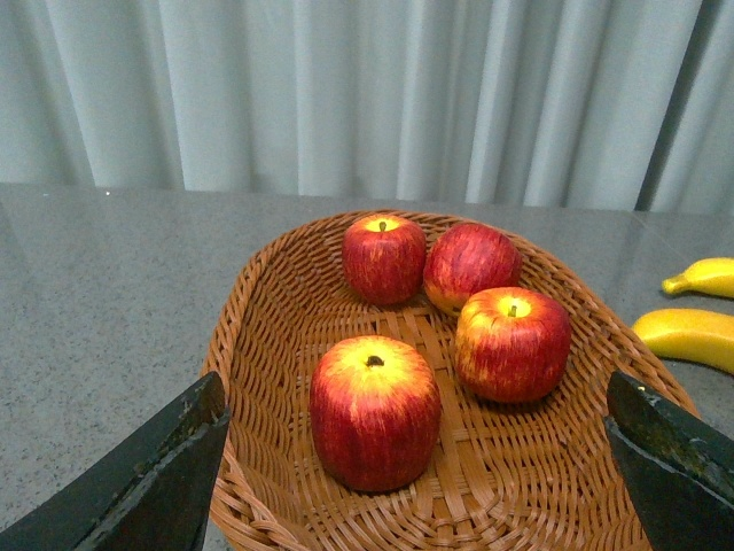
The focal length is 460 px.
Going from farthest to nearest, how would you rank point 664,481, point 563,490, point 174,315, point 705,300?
point 705,300
point 174,315
point 563,490
point 664,481

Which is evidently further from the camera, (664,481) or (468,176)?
(468,176)

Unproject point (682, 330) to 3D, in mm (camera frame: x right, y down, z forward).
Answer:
(240, 36, 344)

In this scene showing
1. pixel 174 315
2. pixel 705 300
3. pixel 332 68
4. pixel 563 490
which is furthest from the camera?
pixel 332 68

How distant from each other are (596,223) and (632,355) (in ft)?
1.329

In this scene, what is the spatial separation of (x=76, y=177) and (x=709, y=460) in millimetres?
845

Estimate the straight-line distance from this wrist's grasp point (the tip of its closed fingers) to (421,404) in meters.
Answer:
0.122

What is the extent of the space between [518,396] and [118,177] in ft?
2.118

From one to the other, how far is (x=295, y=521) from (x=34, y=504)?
0.474ft

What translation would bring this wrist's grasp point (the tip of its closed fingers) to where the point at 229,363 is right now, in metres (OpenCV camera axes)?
(-0.079, 0.020, 0.133)

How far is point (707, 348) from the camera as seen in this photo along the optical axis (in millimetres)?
339

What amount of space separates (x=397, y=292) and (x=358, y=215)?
94 millimetres

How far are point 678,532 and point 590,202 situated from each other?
2.187 ft

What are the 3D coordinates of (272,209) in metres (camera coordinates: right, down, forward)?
(-0.125, -0.096, 0.607)

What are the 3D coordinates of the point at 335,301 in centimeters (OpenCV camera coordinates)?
(-2.6, 1.6, 38.8)

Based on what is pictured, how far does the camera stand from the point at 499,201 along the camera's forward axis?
683 millimetres

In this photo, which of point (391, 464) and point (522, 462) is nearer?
point (391, 464)

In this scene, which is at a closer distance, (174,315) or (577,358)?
(577,358)

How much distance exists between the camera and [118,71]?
0.608 meters

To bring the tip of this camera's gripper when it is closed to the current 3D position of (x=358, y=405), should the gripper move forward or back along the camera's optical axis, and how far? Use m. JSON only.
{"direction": "forward", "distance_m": 0.107}

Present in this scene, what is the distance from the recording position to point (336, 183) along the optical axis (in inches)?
26.04

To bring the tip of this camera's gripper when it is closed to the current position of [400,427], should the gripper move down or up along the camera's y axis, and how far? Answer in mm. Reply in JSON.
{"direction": "down", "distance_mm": 45}

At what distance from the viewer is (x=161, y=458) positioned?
0.071m

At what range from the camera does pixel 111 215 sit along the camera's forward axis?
576 millimetres

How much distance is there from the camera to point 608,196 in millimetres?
650

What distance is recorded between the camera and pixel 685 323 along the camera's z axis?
1.139 ft

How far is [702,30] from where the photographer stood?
544mm
